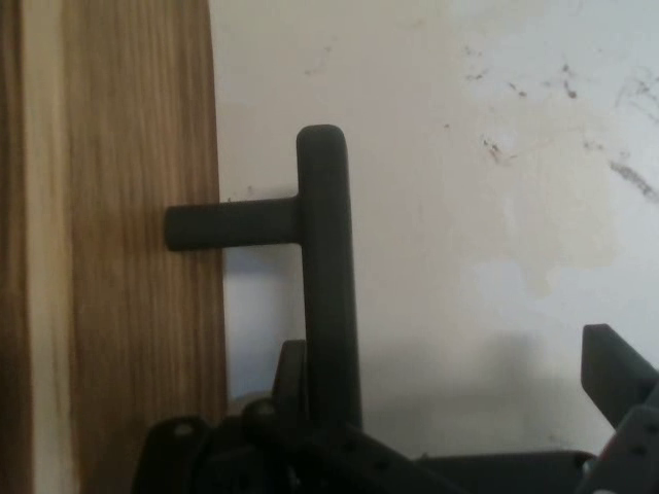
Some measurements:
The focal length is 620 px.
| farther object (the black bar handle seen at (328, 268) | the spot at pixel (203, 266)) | spot at pixel (203, 266) |
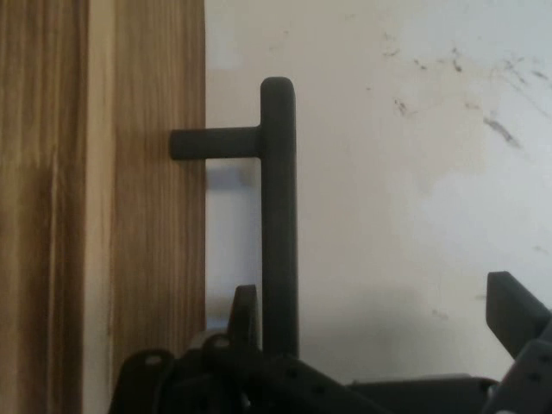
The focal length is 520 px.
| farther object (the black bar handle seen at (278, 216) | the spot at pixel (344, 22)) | spot at pixel (344, 22) |
